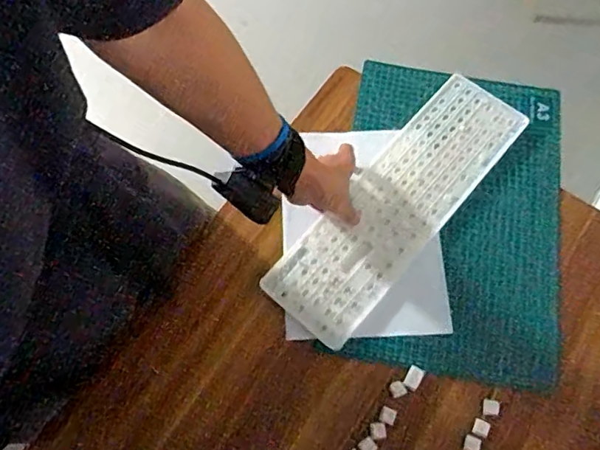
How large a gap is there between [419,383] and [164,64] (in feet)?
1.519

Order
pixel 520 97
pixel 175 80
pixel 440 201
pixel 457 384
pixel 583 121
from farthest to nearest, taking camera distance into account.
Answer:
pixel 583 121, pixel 520 97, pixel 440 201, pixel 457 384, pixel 175 80

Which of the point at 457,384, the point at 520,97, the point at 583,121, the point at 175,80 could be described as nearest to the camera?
the point at 175,80

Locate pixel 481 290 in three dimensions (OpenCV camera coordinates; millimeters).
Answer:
(240, 86, 686)

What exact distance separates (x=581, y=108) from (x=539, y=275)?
151.2 centimetres

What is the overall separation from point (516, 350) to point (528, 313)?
0.052m

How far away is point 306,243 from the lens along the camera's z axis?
0.691m

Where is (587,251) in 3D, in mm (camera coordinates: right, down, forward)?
(389, 35, 700)

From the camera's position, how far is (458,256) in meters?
0.705

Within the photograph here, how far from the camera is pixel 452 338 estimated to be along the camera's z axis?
0.656 m

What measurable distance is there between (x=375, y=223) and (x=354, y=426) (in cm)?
25.9

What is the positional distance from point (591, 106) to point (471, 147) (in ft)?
4.750

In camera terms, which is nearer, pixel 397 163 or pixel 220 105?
pixel 220 105

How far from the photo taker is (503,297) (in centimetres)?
68.0

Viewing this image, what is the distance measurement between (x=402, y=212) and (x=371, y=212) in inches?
1.65

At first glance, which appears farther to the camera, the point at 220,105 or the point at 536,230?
the point at 536,230

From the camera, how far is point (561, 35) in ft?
6.078

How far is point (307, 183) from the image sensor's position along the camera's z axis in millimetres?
554

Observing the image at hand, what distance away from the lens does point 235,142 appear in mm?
503

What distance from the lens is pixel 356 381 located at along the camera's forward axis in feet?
2.090

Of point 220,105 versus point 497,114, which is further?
point 497,114

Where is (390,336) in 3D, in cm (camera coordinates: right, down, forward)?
(11.5, 14.1, 65.4)

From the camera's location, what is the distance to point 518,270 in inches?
27.26
